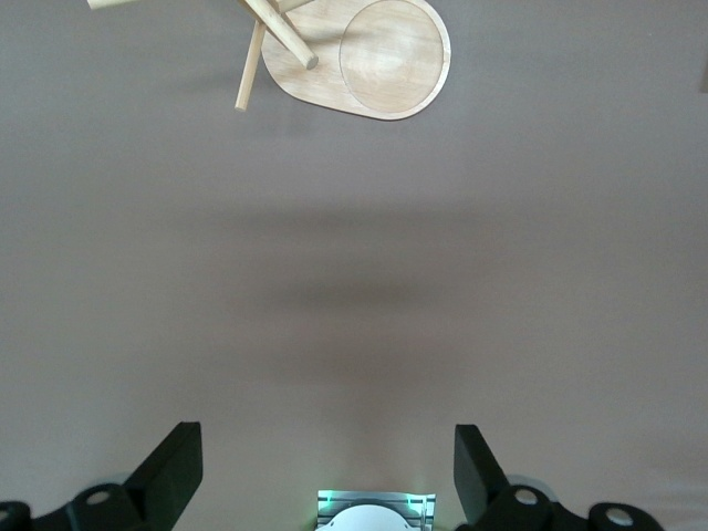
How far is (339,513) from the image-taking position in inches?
28.23

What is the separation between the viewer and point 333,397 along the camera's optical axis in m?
0.642

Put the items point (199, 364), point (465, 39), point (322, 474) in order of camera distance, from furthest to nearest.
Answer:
point (322, 474) → point (199, 364) → point (465, 39)

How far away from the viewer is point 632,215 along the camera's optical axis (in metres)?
0.542

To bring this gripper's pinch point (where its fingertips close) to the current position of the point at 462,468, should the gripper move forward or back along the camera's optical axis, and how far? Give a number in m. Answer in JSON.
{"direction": "back", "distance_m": 0.027}

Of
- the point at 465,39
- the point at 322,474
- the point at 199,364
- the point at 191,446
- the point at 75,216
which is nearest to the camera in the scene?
the point at 191,446

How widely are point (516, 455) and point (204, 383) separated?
0.494m

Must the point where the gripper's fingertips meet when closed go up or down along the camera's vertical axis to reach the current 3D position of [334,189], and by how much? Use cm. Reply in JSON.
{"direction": "up", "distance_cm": 16.3}

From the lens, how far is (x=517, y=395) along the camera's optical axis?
0.634m

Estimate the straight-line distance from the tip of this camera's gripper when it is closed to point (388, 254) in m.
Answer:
0.414

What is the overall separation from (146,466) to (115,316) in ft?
1.846

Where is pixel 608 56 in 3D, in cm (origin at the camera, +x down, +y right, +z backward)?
(-24.3, 28.7, -48.5)

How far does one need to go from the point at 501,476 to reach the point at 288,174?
1.544 feet

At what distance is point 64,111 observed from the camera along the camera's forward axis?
514 mm

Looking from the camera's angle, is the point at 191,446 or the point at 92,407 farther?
the point at 92,407

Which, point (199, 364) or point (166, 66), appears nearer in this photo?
point (166, 66)

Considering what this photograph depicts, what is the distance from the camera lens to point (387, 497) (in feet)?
2.311

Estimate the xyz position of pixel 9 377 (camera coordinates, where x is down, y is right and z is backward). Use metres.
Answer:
(0.162, -0.524, -0.641)

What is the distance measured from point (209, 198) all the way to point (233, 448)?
1.303ft

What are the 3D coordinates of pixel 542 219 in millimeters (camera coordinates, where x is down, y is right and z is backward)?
(-65, 237, -547)

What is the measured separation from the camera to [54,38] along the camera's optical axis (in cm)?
48.9

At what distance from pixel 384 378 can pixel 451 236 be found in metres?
0.231

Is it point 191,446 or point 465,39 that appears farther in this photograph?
point 465,39

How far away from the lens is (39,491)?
2.346ft

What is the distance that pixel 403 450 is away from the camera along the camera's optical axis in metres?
0.671

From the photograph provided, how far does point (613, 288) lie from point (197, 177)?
22.29 inches

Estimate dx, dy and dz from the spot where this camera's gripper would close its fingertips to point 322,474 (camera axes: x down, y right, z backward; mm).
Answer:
(268, -46, -527)
